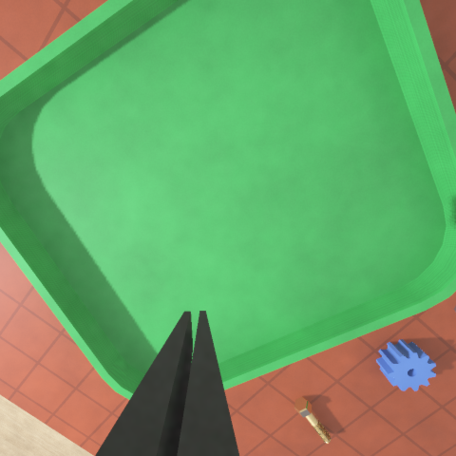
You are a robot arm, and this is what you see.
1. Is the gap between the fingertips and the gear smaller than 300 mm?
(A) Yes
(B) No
(A) Yes
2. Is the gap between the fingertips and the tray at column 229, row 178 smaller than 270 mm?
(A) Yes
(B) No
(A) Yes
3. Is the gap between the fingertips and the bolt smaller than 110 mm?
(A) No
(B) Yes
(A) No
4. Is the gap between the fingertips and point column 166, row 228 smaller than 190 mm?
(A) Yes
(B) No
(A) Yes
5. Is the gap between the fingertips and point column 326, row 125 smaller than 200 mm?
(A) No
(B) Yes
(B) Yes
